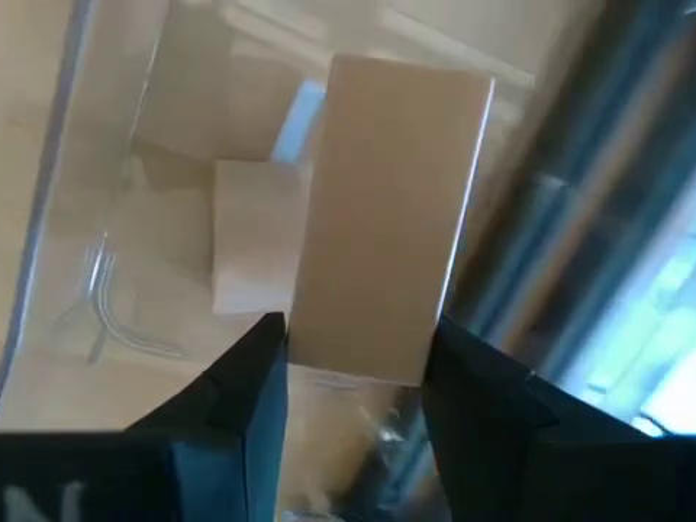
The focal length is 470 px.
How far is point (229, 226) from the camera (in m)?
0.20
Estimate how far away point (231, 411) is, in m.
0.06
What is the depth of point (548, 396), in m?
0.07
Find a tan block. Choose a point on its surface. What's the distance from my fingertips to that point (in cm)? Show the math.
Where the fingertips would meet: pixel (348, 340), depth ~ 10.9 cm
Tan block: pixel (406, 110), depth ~ 8.2 cm
Ahead = object depth - fingertip depth = 8.2 - 10.9 = -2.7 cm
Right of the fingertips ~ 0.8 cm
Down from the fingertips ~ -4.5 cm
Straight-line distance = sqrt(ahead**2 + right**2 + down**2) = sqrt((-2.7)**2 + 0.8**2 + (-4.5)**2) = 5.3 cm
